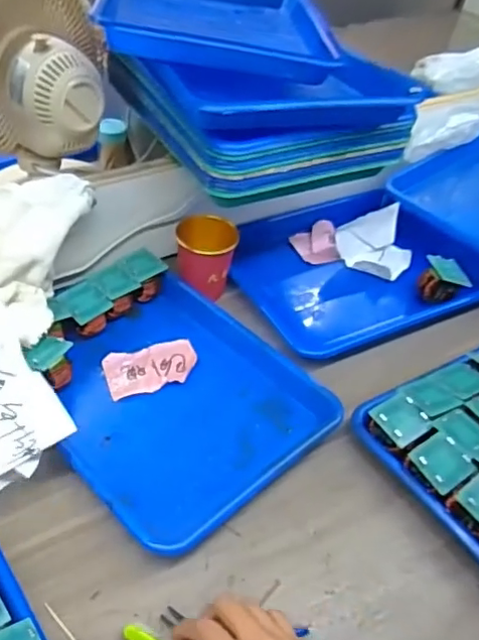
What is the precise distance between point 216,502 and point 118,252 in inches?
13.06

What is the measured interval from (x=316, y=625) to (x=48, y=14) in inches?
27.65

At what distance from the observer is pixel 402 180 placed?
0.93 m

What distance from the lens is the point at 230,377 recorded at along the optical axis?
1.977 ft

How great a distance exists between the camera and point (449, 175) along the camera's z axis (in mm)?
1000

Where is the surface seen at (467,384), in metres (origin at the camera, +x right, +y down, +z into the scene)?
(0.229, 0.069, 0.596)

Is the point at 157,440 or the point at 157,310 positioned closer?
the point at 157,440

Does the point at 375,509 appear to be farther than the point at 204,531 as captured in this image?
Yes

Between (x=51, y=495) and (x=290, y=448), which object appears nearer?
(x=51, y=495)

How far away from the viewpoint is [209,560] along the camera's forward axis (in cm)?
45.6

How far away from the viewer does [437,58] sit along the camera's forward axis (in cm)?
136.5

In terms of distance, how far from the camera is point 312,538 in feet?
1.59

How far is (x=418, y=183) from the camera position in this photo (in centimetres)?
95.3

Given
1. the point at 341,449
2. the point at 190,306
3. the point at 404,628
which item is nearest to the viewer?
the point at 404,628

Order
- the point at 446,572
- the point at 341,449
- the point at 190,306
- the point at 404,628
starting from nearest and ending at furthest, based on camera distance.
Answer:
1. the point at 404,628
2. the point at 446,572
3. the point at 341,449
4. the point at 190,306

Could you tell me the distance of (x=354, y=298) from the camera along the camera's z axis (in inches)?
30.32

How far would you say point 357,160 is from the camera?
0.68 m

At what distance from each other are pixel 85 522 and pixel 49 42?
49.1 centimetres

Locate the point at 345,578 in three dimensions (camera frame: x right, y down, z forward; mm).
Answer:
(91, 221, 467)

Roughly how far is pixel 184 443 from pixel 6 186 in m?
0.32

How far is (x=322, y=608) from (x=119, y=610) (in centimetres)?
16.7

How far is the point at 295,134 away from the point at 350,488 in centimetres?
35.0

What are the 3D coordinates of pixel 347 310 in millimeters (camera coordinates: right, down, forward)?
(134, -7, 739)
